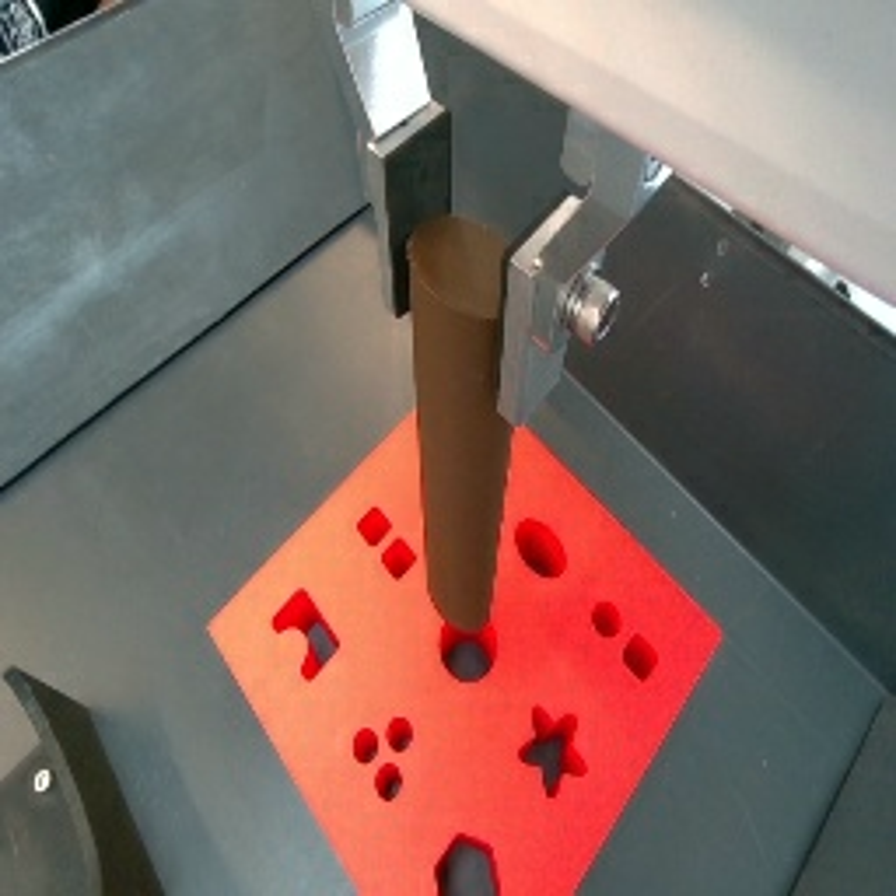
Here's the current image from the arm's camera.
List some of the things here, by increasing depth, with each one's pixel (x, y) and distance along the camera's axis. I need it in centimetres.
- black curved plastic part: [82, 838]; 28.7 cm
- red board with holes: [414, 743]; 31.1 cm

